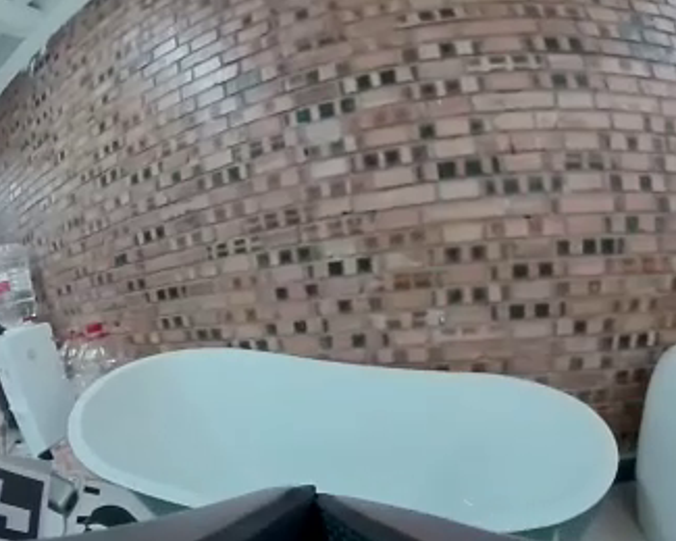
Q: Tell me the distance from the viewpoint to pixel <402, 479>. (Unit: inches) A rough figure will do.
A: Estimated at 31 inches.
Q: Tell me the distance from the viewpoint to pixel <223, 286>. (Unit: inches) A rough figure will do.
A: Estimated at 43 inches.
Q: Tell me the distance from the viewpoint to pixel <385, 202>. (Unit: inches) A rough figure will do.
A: Estimated at 37 inches.
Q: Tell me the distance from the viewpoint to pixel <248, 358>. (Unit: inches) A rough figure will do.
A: Estimated at 41 inches.
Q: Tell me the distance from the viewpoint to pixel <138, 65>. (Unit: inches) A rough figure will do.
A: Estimated at 43 inches.
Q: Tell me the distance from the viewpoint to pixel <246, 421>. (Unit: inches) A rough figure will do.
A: Estimated at 36 inches.
